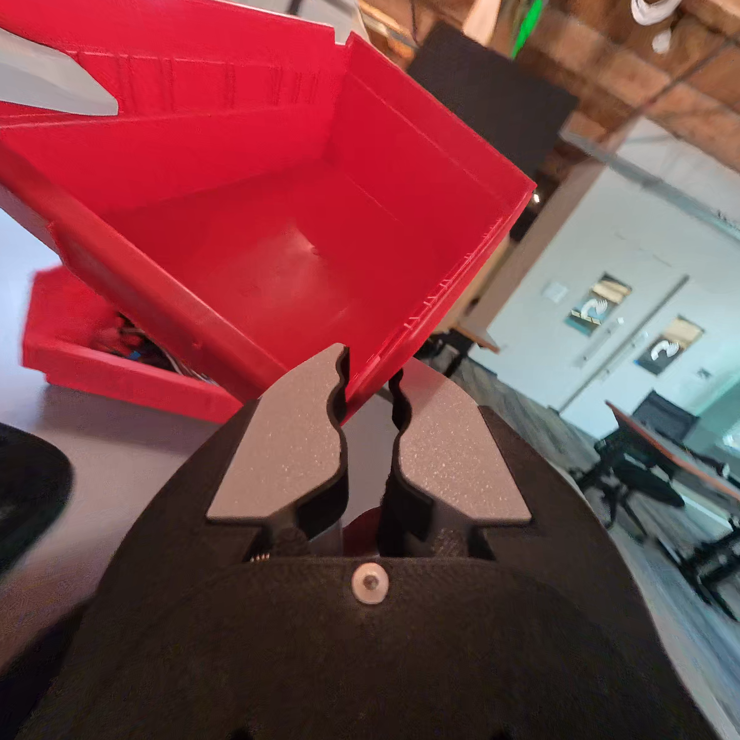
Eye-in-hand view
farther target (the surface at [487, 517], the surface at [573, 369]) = The surface at [573, 369].
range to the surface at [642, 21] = 2.12 meters.
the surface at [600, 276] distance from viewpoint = 4.13 meters.
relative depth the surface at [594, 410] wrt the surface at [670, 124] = 1.58 meters.
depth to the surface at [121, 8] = 0.15 meters.
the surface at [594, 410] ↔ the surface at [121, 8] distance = 5.75 meters.
